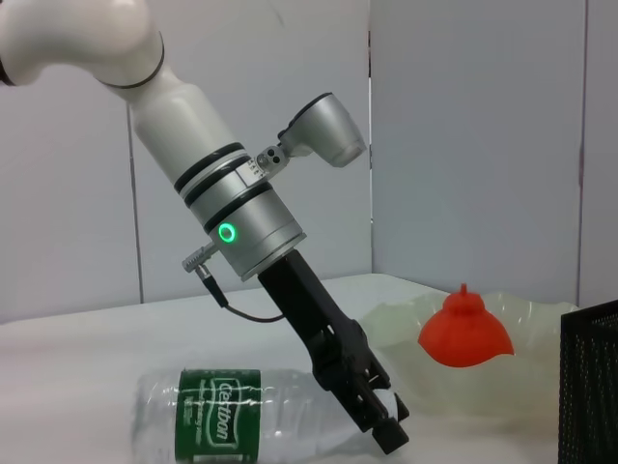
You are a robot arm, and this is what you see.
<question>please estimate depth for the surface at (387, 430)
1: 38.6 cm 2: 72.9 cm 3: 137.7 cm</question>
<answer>1</answer>
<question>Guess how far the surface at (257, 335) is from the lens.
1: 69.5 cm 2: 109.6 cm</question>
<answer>1</answer>
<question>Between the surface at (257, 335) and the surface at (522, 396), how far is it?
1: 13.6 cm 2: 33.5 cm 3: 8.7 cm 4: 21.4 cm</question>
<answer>2</answer>
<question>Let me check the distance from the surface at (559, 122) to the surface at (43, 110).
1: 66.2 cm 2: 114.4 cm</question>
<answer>1</answer>
